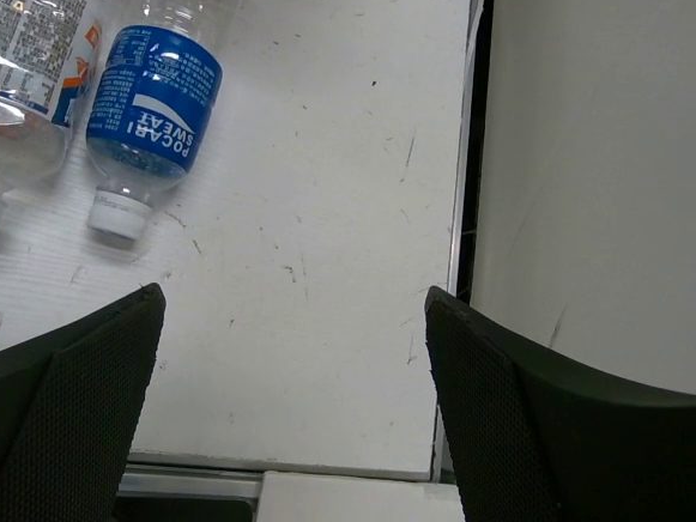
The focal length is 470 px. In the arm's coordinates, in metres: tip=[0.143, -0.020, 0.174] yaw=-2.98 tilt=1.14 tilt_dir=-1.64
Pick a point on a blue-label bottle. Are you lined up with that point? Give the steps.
Blue-label bottle: at (155, 96)
Where the gripper would land if lowered vertically: (183, 314)
Offset right in the picture ≈ -0.035 m
Offset up in the picture ≈ 0.112 m
Picture right, in the arm's axes = (cos(yaw), sin(yaw)) = (cos(-2.98), sin(-2.98)) = (-0.987, -0.161)
Picture up, in the arm's axes = (-sin(yaw), cos(yaw)) = (0.161, -0.987)
Move = offset right × picture right + offset up × picture up = -0.035 × (-0.987, -0.161) + 0.112 × (0.161, -0.987) = (0.053, -0.105) m
Goal = tip + move = (0.143, -0.020) + (0.053, -0.105) = (0.196, -0.125) m
Distance to move = √(0.053² + (-0.105)²) = 0.118 m
Lined up (within 0.02 m)? 0.118 ≥ 0.02, so no
